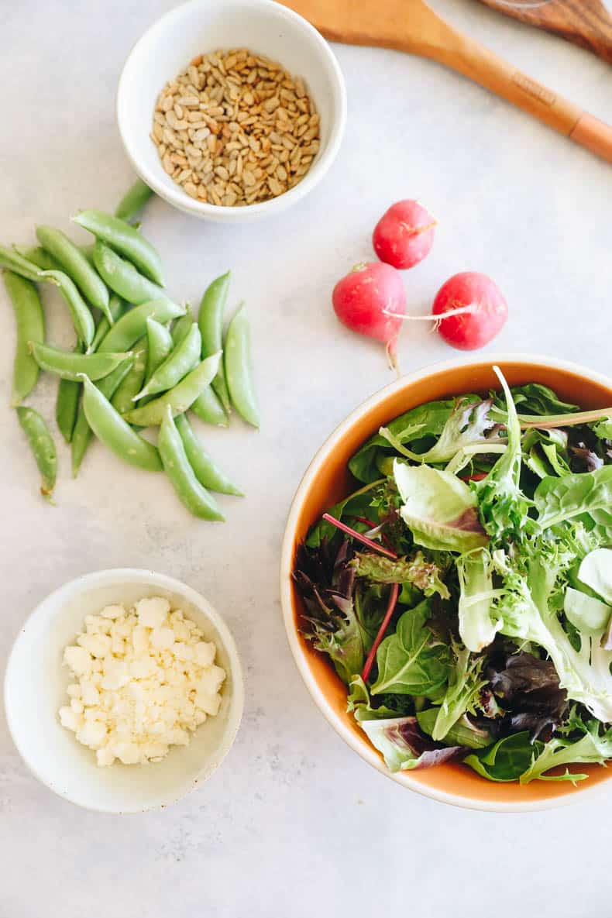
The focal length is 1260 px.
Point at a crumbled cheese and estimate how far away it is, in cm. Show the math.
Position in the image: (139, 681)
Edges: (95, 754), (182, 613)
Apparent size = sqrt((182 - 95)^2 + (754 - 613)^2) = 166 px
Real size: about 8.3 cm
Distance from the camera = focal length * real size / apparent size = 1260 * 8.3 / 166 = 63.0 cm
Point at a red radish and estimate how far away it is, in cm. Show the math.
Position in the image: (372, 303)
Edges: (356, 264), (396, 366)
Apparent size = sqrt((396 - 356)^2 + (366 - 264)^2) = 110 px
Real size: about 5.5 cm
Distance from the camera = focal length * real size / apparent size = 1260 * 5.5 / 110 = 63.0 cm
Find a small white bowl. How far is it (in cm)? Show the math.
Position in the image: (53, 682)
Edges: (60, 589), (160, 805)
Apparent size = sqrt((160 - 60)^2 + (805 - 589)^2) = 238 px
Real size: about 12.0 cm
Distance from the camera = focal length * real size / apparent size = 1260 * 12.0 / 238 = 63.5 cm
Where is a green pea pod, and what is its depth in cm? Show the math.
Position in the image: (215, 330)
Edges: (214, 280), (227, 412)
Apparent size = sqrt((227 - 214)^2 + (412 - 280)^2) = 133 px
Real size: about 6.9 cm
Distance from the camera = focal length * real size / apparent size = 1260 * 6.9 / 133 = 65.4 cm
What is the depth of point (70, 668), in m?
0.645
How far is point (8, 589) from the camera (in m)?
0.657
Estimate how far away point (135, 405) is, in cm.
65.4
